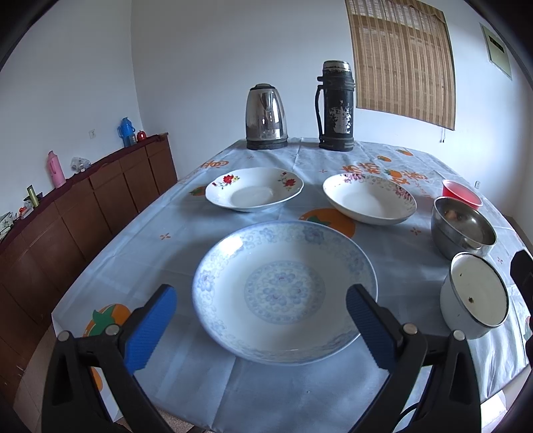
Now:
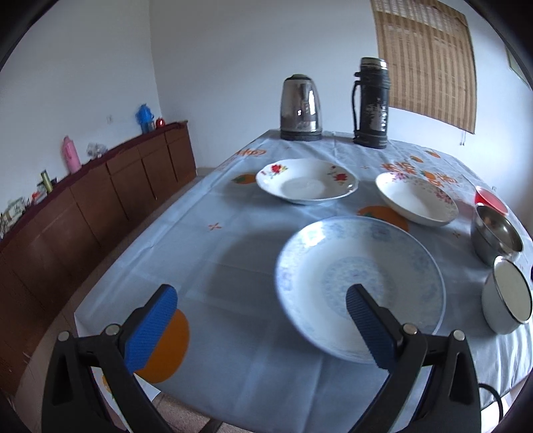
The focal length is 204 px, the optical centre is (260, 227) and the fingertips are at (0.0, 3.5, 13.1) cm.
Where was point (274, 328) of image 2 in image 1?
[196, 325]
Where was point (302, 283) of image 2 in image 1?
[225, 285]
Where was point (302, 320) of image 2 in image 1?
[216, 318]
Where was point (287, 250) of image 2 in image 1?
[211, 255]
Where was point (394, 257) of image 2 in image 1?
[327, 259]
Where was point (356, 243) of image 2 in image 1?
[287, 246]
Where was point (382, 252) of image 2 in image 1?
[315, 255]
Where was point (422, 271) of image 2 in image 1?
[357, 273]
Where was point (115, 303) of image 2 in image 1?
[82, 304]
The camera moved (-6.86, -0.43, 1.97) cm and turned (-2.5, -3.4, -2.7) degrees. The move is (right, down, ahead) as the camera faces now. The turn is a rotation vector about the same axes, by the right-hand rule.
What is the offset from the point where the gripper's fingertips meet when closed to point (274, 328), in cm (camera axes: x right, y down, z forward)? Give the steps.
Same point in image 1: (196, 325)
Lens distortion: too large to triangulate
Estimated depth ≈ 16.6 cm
Right of the camera ≈ 1.2 cm
Down from the camera ≈ 9.0 cm
From the fingertips = (right, down, depth) - fingertips = (1.2, 9.0, 16.6) - (0.0, 3.5, 13.1) = (1.2, 5.5, 3.5) cm
If I closed now, would that point be between the fingertips? no
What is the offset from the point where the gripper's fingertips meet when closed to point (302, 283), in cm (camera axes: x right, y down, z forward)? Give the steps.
Same point in image 1: (225, 285)
Lens distortion: small
With the camera's turn undone = (225, 285) rotated by (2.5, 3.4, 2.7) degrees = (235, 274)
Shift in x = 235 - 302 = -67 px
Pixels from centre = 235 - 260 = -25 px
Depth = (focal length * move right - pixels from centre * move ahead) / shift = (204 * (-6.86) - (-25) * 1.97) / (-67) = (-1399.44 - (-49.25)) / (-67) = -1350.19 / (-67) = 20.2 cm
Right of the camera ≈ 4.4 cm
Down from the camera ≈ 5.7 cm
From the fingertips = (right, down, depth) - fingertips = (4.4, 5.7, 20.2) - (0.0, 3.5, 13.1) = (4.4, 2.2, 7.1) cm
If I closed now, would that point be between the fingertips? no
